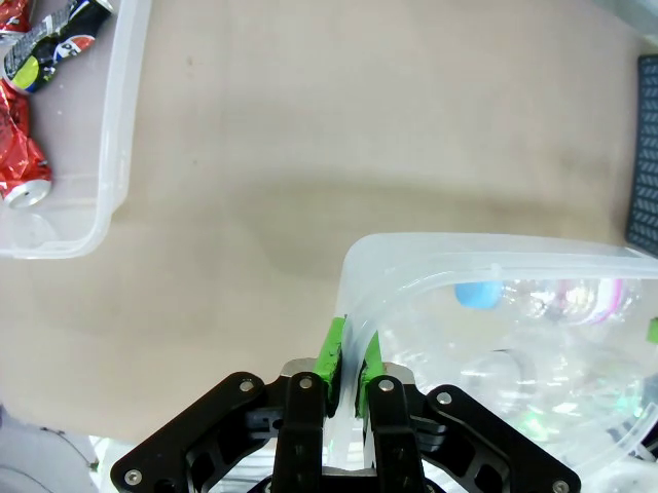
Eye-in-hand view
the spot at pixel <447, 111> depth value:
32.8 centimetres.
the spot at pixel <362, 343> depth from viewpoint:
13.3 centimetres.
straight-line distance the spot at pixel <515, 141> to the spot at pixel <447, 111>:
8.6 centimetres.
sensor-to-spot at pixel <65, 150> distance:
28.0 centimetres.
